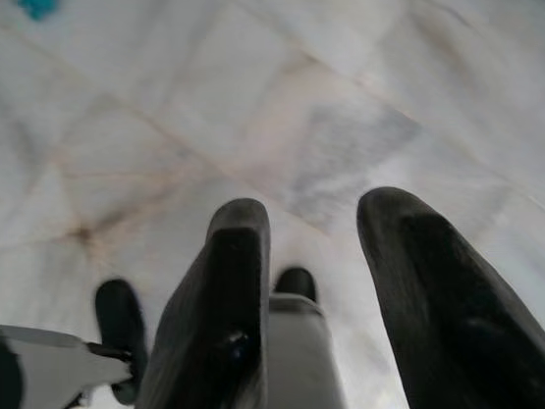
(1) Is the camera more than 140 cm away from pixel column 77, row 320?
Solution: No.
(2) What is the true 3D distance from pixel column 25, row 167 to pixel column 430, row 177? Tell me briefly.
Solution: Approximately 68.2 cm.
(3) What's the camera's distance to pixel column 473, row 115? Tell me briefly.
Solution: Close to 66.0 cm.
(4) Judging from the image, how far is pixel column 77, row 320 from pixel column 422, row 15? Tell me briefly.
Solution: approx 77.4 cm
(5) Compute the depth of pixel column 25, row 167 in camera coordinates. Answer in a sentence.
Solution: It's 67.2 cm away.
(6) How far does the camera sit from pixel column 468, row 175? Answer in a sentence.
Solution: The camera is 64.8 cm from pixel column 468, row 175.
